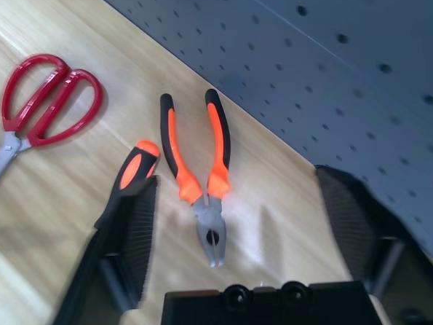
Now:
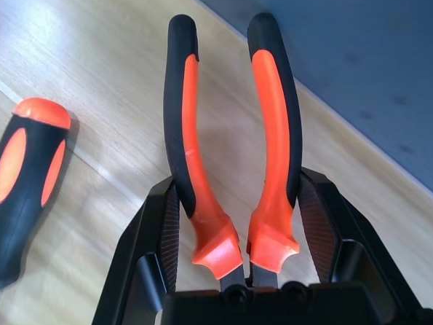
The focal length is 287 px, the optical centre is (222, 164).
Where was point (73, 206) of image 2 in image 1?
hidden
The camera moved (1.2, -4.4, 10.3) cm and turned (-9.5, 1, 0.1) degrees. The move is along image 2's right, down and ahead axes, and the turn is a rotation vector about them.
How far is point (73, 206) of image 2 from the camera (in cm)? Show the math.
Match in image 1: hidden, so can't triangulate
Depth: about 15.3 cm
